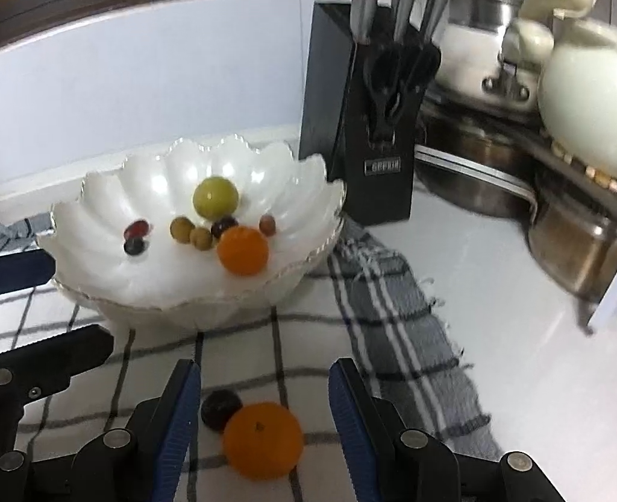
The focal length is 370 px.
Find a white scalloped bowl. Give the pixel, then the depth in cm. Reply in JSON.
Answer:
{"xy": [115, 270], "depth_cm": 32.3}

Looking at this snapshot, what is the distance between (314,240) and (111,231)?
8.66 inches

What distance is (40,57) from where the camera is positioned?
32.5 cm

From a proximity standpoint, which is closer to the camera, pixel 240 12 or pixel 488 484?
pixel 488 484

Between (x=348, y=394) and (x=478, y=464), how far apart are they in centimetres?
4.2

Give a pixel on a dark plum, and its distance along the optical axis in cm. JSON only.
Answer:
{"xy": [222, 408], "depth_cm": 20.6}

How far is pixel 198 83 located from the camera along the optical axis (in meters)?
0.429

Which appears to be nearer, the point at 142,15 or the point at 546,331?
the point at 546,331

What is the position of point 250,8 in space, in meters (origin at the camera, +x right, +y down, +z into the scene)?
(-0.063, -0.305, 0.390)

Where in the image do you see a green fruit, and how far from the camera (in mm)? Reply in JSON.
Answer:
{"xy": [216, 197], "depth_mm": 366}

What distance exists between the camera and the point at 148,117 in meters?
0.432

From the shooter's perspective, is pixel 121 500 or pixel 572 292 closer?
pixel 121 500

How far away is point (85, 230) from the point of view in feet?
1.090

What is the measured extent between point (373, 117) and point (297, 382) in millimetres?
242

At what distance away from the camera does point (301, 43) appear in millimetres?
439

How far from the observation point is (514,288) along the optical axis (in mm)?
328

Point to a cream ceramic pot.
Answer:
(612, 119)

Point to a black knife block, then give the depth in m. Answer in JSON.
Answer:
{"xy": [356, 119], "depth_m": 0.339}

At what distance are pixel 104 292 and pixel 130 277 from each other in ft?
0.111

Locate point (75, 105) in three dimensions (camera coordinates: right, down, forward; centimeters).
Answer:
(-29.3, -19.2, 38.2)

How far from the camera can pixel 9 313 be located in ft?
0.921

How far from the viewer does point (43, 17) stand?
0.382 m
